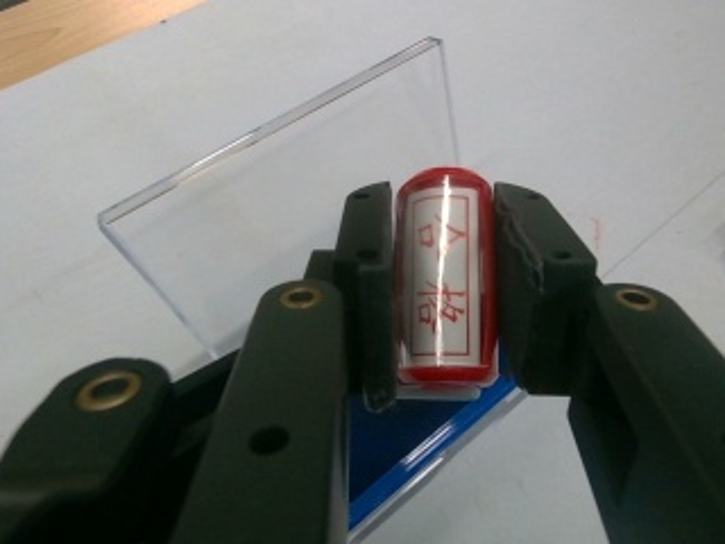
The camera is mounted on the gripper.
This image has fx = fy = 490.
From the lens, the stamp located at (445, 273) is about 102 millimetres away.
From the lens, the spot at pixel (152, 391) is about 65 millimetres away.
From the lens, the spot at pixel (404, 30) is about 315 millimetres away.
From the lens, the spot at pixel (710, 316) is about 228 millimetres away.
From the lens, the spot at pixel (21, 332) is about 239 millimetres away.
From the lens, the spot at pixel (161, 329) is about 237 millimetres away.
